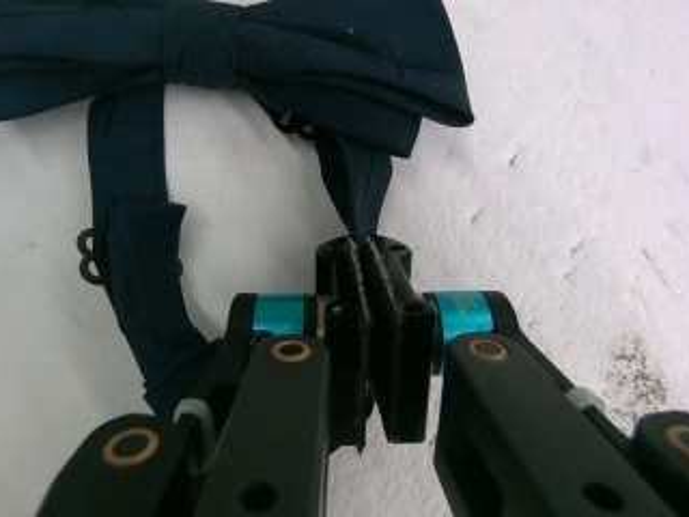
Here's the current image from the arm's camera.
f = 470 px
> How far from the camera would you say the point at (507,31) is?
13.4 cm
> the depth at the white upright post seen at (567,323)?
I can't see the white upright post here.
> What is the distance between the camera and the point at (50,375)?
10.2 cm
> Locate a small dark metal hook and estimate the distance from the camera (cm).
(87,257), 10.6 cm
